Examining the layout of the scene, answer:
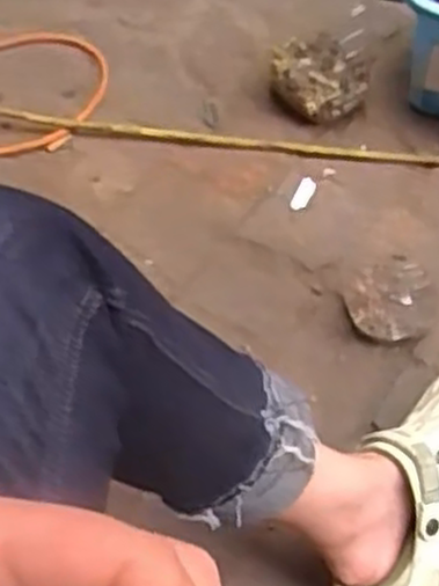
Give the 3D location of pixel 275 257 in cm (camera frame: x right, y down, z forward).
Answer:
(5.8, -3.6, 95.1)

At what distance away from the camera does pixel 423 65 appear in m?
0.959

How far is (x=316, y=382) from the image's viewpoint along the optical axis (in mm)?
887

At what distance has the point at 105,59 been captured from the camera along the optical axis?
3.653 ft

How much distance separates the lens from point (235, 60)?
3.535 feet

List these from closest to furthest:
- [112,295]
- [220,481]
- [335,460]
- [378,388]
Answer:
[112,295]
[220,481]
[335,460]
[378,388]

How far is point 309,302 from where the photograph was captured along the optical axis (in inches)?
36.32

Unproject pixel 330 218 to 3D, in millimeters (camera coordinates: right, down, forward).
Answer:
(117, -78, 963)

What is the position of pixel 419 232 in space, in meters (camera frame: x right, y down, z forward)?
(0.208, -0.063, 0.945)

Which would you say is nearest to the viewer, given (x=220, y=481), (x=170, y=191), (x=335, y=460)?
(x=220, y=481)

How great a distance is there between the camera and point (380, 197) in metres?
0.966

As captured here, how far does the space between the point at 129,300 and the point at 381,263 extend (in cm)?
47.5

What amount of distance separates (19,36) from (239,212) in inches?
14.21

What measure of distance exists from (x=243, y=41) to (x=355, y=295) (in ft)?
1.219

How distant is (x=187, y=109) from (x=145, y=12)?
0.513ft

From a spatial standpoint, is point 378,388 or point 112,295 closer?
point 112,295

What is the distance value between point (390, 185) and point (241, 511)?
1.526 feet

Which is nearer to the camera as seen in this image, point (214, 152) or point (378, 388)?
point (378, 388)

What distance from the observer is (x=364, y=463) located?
2.328 ft

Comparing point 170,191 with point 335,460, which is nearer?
point 335,460

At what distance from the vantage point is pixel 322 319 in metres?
0.913

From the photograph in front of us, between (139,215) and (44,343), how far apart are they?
553 mm

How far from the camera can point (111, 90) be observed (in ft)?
3.557
